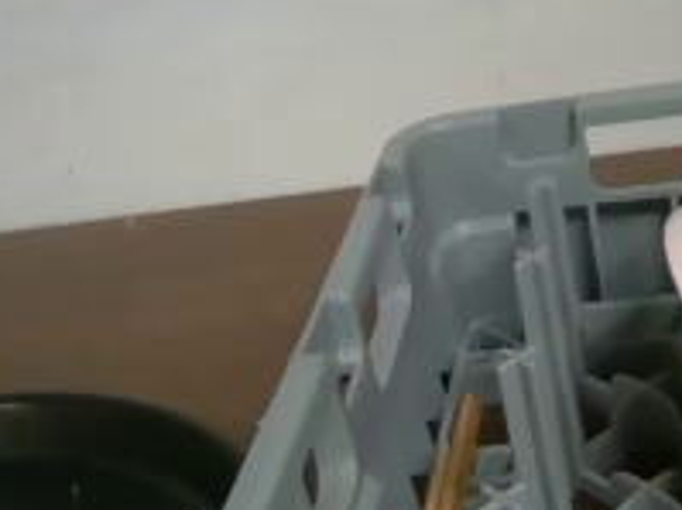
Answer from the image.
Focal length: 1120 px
Query: what is distance of the spot at (457, 97) to the camera
Result: about 618mm
Query: If I'm looking through this camera, how far away is the spot at (498, 258)?
Result: about 433mm
Query: Tell me if the spot at (474, 292) is nearer to the camera than 300mm.
Result: no
Query: What's the camera's distance to the spot at (299, 477)?
Result: about 264mm
Query: Which sits closer to the camera, the spot at (8, 340) or the spot at (39, 504), in this frame?
Result: the spot at (39, 504)
